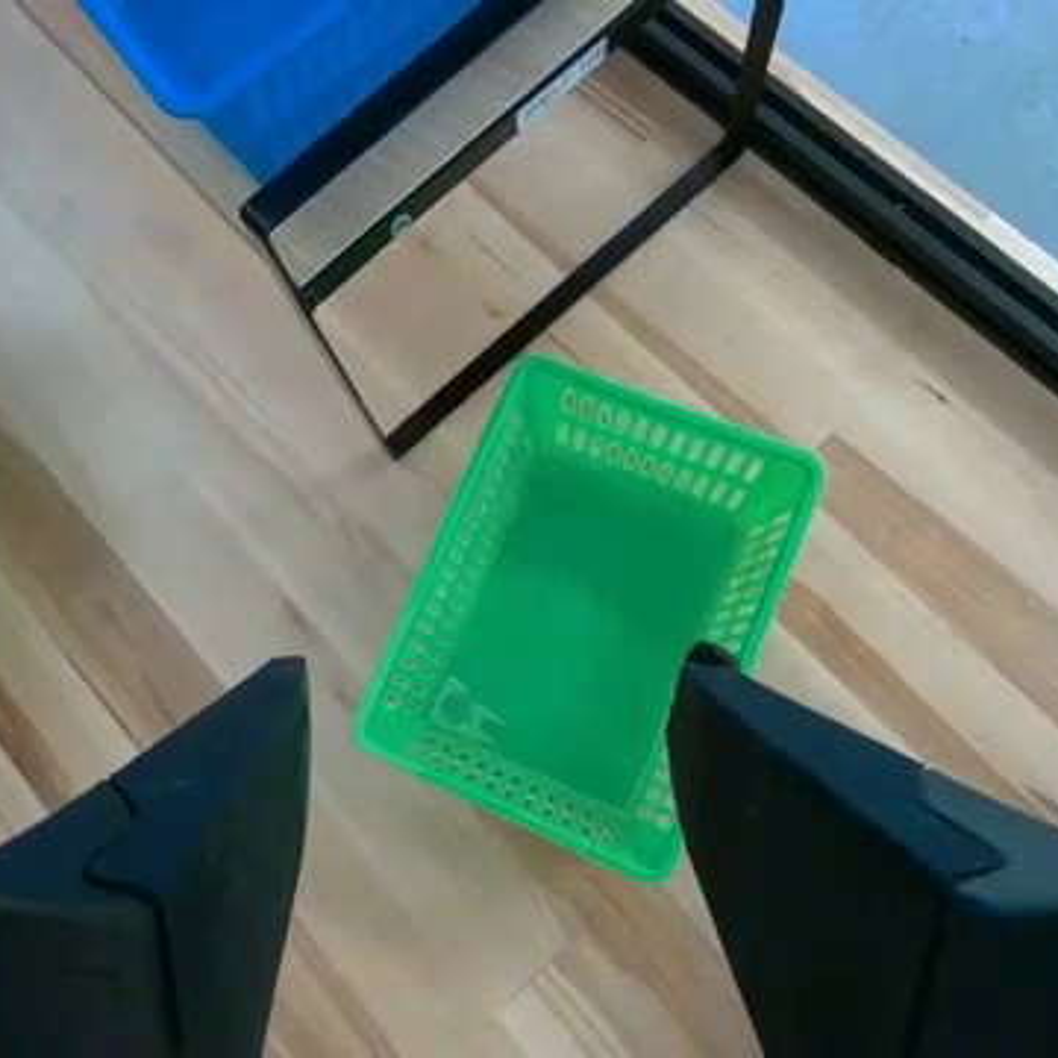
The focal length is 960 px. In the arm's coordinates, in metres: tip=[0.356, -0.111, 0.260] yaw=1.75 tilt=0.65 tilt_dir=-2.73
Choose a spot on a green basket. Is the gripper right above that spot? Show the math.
Green basket: at (618, 542)
Spot straight below the gripper: (558, 767)
Offset right in the image ~ 0.027 m
Offset up in the image ~ 0.088 m
Image right, in the arm's axes = (cos(yaw), sin(yaw)) = (cos(1.75), sin(1.75)) = (-0.178, 0.984)
Image up, in the arm's axes = (-sin(yaw), cos(yaw)) = (-0.984, -0.178)
Move = offset right * image right + offset up * image up = 0.027 * (-0.178, 0.984) + 0.088 * (-0.984, -0.178) = (-0.091, 0.011) m
Goal = tip + move = (0.356, -0.111) + (-0.091, 0.011) = (0.265, -0.100) m
Distance to move = sqrt((-0.091)**2 + 0.011**2) = 0.092 m
Lined up (within 0.02 m)? 0.092 >= 0.02, so no
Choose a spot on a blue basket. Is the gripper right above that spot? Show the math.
Blue basket: at (260, 69)
Spot straight below the gripper: (558, 767)
Offset right in the image ~ -0.053 m
Offset up in the image ~ 0.142 m
Image right, in the arm's axes = (cos(yaw), sin(yaw)) = (cos(1.75), sin(1.75)) = (-0.178, 0.984)
Image up, in the arm's axes = (-sin(yaw), cos(yaw)) = (-0.984, -0.178)
Move = offset right * image right + offset up * image up = -0.053 * (-0.178, 0.984) + 0.142 * (-0.984, -0.178) = (-0.130, -0.077) m
Goal = tip + move = (0.356, -0.111) + (-0.130, -0.077) = (0.226, -0.188) m
Distance to move = sqrt((-0.130)**2 + (-0.077)**2) = 0.151 m
Lined up (within 0.02 m)? 0.151 >= 0.02, so no
